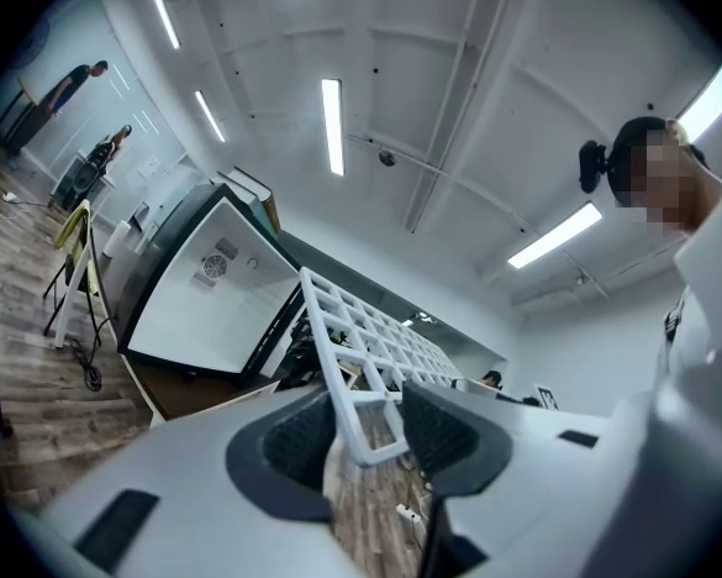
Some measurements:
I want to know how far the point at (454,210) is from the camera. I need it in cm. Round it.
I'd estimate 248 cm.
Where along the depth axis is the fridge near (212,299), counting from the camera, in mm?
That's 588 mm.
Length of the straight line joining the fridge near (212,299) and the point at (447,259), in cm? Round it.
Best guess: 342 cm.
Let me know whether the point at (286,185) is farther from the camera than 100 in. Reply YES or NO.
YES.
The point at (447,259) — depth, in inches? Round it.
Around 126 in.
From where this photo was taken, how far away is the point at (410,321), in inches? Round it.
It's about 188 in away.
